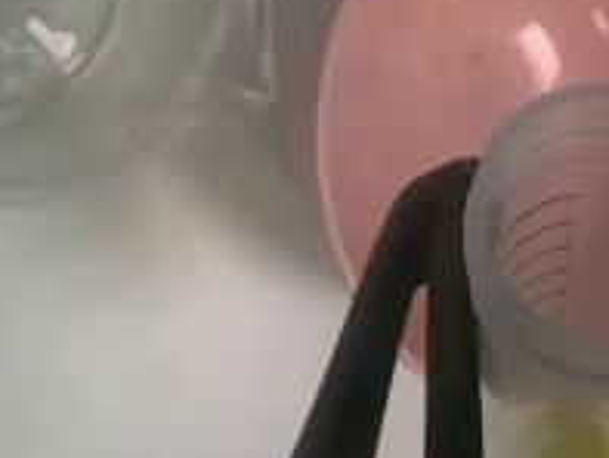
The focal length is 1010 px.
What's the range from the camera to the spot at pixel (x=81, y=143)?
=> It's 27.8 cm away.
Find the distance between the spot at pixel (x=35, y=205) and the camera.
=> The camera is 27.7 cm from the spot at pixel (x=35, y=205).
Q: distance between the spot at pixel (x=462, y=10) and the spot at pixel (x=224, y=140)?
=> Just about 7.7 cm.
Distance from the spot at pixel (x=106, y=199) to the spot at pixel (x=35, y=205)?
=> Roughly 1.8 cm in a straight line.
